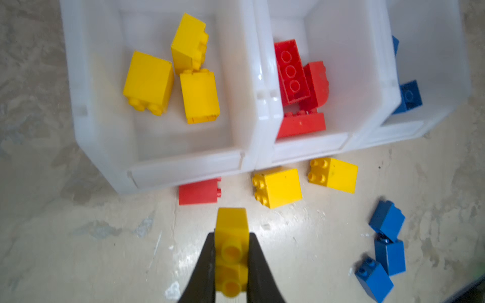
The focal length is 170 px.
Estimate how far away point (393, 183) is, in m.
0.246
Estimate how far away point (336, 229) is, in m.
0.220
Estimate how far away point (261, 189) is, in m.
0.177
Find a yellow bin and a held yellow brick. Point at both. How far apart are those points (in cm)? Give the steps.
Yellow bin: at (184, 167), depth ≈ 14.0 cm
Held yellow brick: at (232, 236), depth ≈ 7.8 cm
Gap in the image plane ≈ 4.7 cm
Depth gap = 14.0 - 7.8 = 6.2 cm
Straight-line distance = sqrt(gap in the image plane^2 + depth gap^2) = sqrt(4.7^2 + 6.2^2) = 7.8 cm
